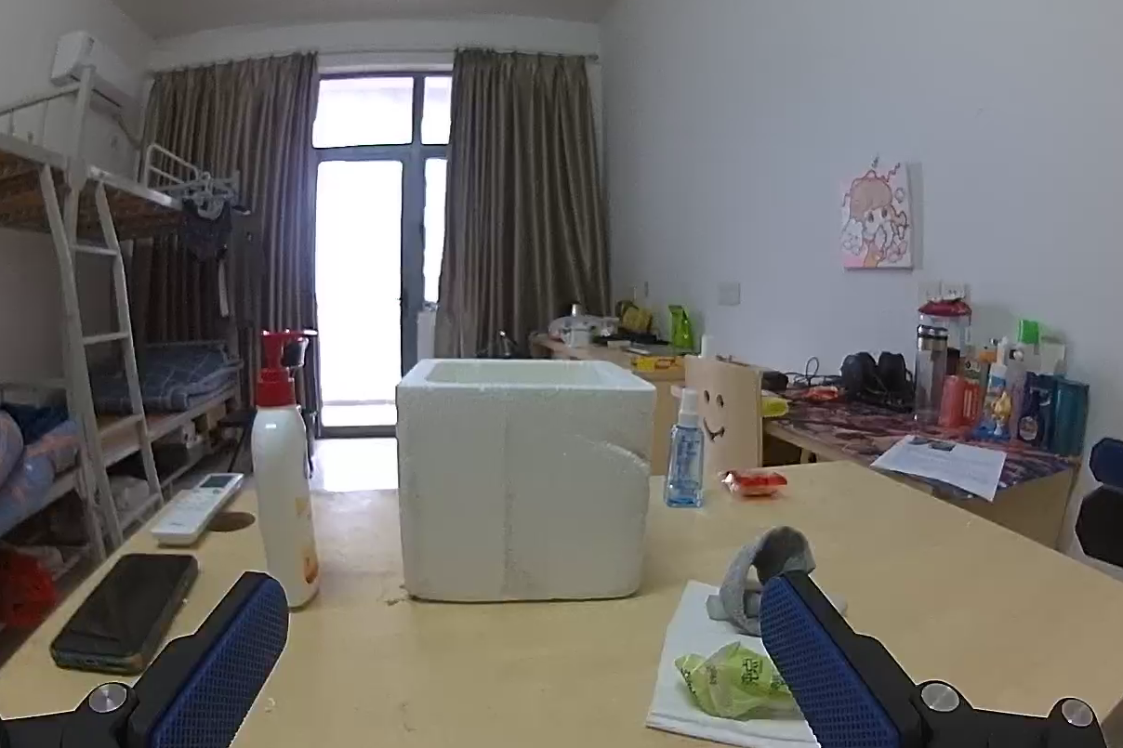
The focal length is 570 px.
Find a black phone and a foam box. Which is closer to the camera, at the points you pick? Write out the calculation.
Black phone: pixel (127, 612), depth ≈ 31.9 cm
Foam box: pixel (522, 477), depth ≈ 38.6 cm
Comparison: 31.9 < 38.6
Closer to the camera: black phone
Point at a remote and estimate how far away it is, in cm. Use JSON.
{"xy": [198, 505], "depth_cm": 51.9}
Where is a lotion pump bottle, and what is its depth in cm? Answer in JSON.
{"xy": [284, 487], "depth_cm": 36.7}
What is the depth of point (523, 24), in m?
3.501
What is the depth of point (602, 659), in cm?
33.4
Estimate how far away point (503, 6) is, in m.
3.316
